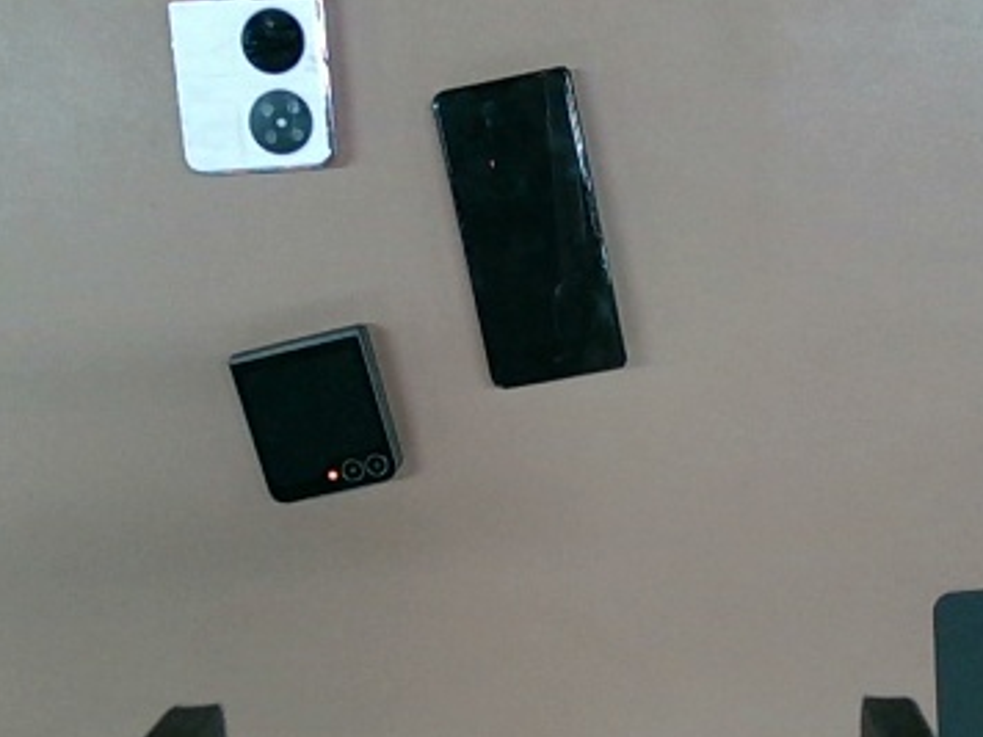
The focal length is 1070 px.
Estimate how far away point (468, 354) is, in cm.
56.7
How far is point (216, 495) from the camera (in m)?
0.580
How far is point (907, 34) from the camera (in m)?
0.538
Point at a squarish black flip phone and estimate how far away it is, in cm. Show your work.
Pixel: (318, 415)
Opposite edges: (298, 341), (335, 491)
Size in pixels = √((335 - 298)² + (491 - 341)²) = 154 px
Real size ≈ 8.2 cm
Distance = focal length × real size / size in pixels = 1070 × 8.2 / 154 = 57.0 cm
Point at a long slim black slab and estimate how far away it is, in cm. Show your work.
Pixel: (528, 224)
Opposite edges: (500, 81), (563, 378)
Size in pixels = √((563 - 500)² + (378 - 81)²) = 304 px
Real size ≈ 15.6 cm
Distance = focal length × real size / size in pixels = 1070 × 15.6 / 304 = 54.9 cm
